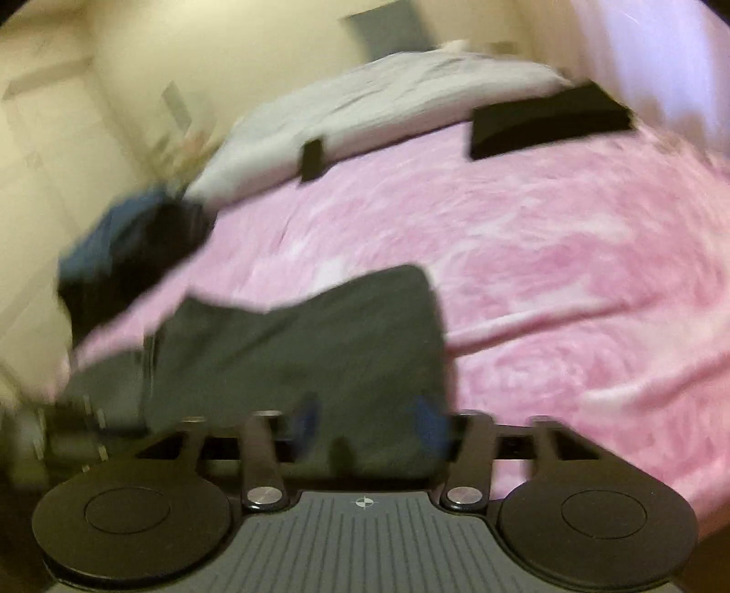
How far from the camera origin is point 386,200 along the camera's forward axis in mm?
410

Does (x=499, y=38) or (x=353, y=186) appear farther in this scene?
(x=499, y=38)

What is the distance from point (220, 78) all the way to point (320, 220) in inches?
83.21

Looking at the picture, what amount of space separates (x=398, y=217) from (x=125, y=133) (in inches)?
103.89

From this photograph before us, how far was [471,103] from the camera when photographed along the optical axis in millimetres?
642

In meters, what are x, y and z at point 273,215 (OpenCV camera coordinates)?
(-0.170, -0.177, 0.561)

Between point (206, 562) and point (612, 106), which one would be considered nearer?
point (206, 562)

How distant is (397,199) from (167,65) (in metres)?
2.486

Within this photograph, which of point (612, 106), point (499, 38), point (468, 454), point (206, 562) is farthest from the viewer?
point (499, 38)

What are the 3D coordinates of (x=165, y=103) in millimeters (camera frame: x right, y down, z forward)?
(-1494, -1559, 1773)

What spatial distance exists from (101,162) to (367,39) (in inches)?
73.81

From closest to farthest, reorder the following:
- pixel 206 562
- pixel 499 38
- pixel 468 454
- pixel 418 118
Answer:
pixel 206 562 → pixel 468 454 → pixel 418 118 → pixel 499 38

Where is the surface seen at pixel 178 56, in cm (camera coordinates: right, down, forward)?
(-133.0, -180.8, 154.3)

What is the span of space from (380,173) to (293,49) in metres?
1.804

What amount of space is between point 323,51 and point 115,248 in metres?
1.719

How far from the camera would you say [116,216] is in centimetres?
59.6

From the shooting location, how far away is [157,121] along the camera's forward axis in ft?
5.928

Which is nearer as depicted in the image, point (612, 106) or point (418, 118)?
point (612, 106)

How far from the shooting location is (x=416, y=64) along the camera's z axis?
39.41 inches

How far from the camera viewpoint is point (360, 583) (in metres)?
0.040

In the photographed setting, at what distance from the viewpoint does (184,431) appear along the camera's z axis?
0.076 metres

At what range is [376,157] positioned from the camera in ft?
1.946

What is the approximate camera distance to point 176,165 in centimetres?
197.9
